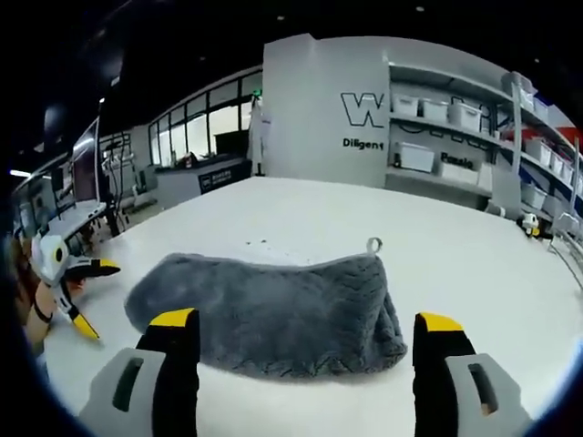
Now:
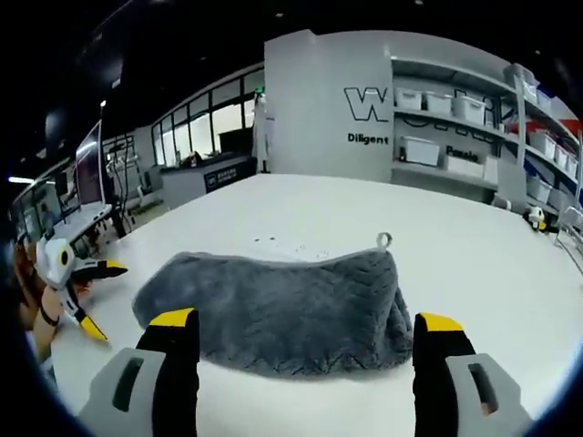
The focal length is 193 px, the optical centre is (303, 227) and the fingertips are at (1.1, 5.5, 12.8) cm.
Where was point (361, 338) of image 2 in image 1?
[348, 341]
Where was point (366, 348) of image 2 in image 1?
[353, 351]
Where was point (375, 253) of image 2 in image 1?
[365, 258]
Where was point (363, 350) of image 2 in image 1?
[349, 353]
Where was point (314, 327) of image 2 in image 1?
[301, 330]
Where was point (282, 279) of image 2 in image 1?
[272, 282]
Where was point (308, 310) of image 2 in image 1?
[296, 313]
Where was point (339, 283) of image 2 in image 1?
[328, 287]
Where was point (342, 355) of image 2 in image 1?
[329, 358]
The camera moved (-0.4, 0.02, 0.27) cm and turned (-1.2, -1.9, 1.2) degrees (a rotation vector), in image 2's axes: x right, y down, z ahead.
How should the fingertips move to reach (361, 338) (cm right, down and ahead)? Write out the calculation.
Match in image 1: (348, 341)
Lens distortion: too large to triangulate
Estimated depth ≈ 15.3 cm
Right of the camera ≈ 5.4 cm
Down from the camera ≈ 10.4 cm
Offset = (right, down, depth) − fingertips = (5.4, 10.4, 15.3) − (1.1, 5.5, 12.8) = (4.3, 4.9, 2.5) cm
Between the fingers? no
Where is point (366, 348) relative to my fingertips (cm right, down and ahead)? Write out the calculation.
Match in image 1: (353, 351)
Lens distortion: too large to triangulate
Estimated depth ≈ 14.3 cm
Right of the camera ≈ 5.8 cm
Down from the camera ≈ 11.0 cm
Offset = (right, down, depth) − fingertips = (5.8, 11.0, 14.3) − (1.1, 5.5, 12.8) = (4.7, 5.5, 1.5) cm
Between the fingers? no
